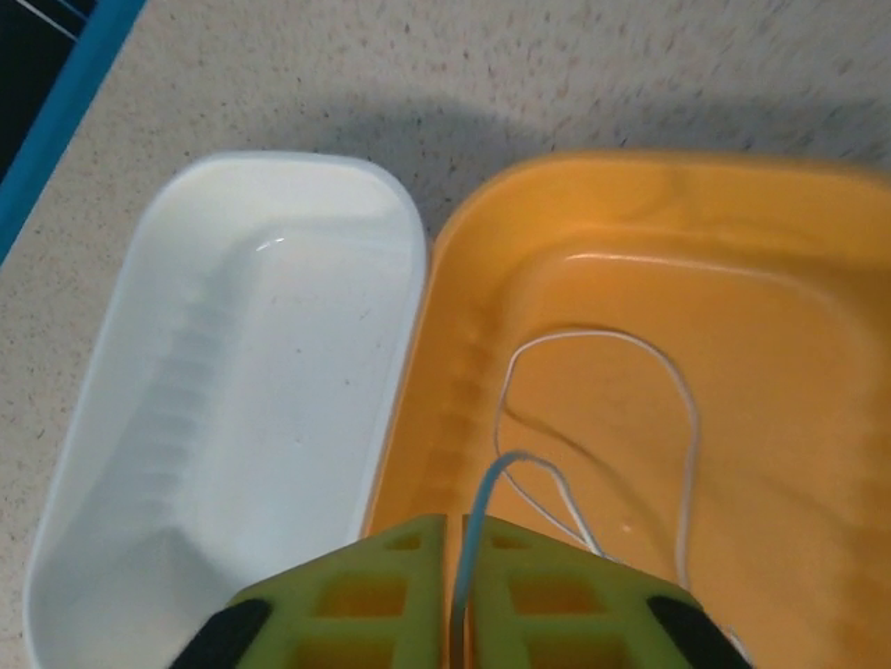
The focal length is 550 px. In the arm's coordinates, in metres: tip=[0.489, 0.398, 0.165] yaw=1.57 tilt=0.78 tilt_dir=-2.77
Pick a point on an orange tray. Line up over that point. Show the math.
Orange tray: at (749, 265)
Going straight down, the gripper lands at: (575, 507)
Offset right in the image ~ 0.073 m
Offset up in the image ~ 0.088 m
Image right, in the arm's axes = (cos(yaw), sin(yaw)) = (cos(1.57), sin(1.57)) = (0.001, 1.000)
Image up, in the arm's axes = (-sin(yaw), cos(yaw)) = (-1.000, 0.001)
Move = offset right * image right + offset up * image up = 0.073 * (0.001, 1.000) + 0.088 * (-1.000, 0.001) = (-0.088, 0.073) m
Goal = tip + move = (0.489, 0.398) + (-0.088, 0.073) = (0.401, 0.471) m
Distance to move = sqrt((-0.088)**2 + 0.073**2) = 0.114 m
Already lined up (within 0.02 m)? 0.114 >= 0.02, so no
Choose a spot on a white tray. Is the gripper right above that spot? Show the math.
White tray: at (220, 452)
Going straight down, the gripper lands at: (575, 507)
Offset right in the image ~ -0.187 m
Offset up in the image ~ 0.027 m
Image right, in the arm's axes = (cos(yaw), sin(yaw)) = (cos(1.57), sin(1.57)) = (0.001, 1.000)
Image up, in the arm's axes = (-sin(yaw), cos(yaw)) = (-1.000, 0.001)
Move = offset right * image right + offset up * image up = -0.187 * (0.001, 1.000) + 0.027 * (-1.000, 0.001) = (-0.027, -0.187) m
Goal = tip + move = (0.489, 0.398) + (-0.027, -0.187) = (0.462, 0.211) m
Distance to move = sqrt((-0.027)**2 + (-0.187)**2) = 0.189 m
Lined up (within 0.02 m)? 0.189 >= 0.02, so no
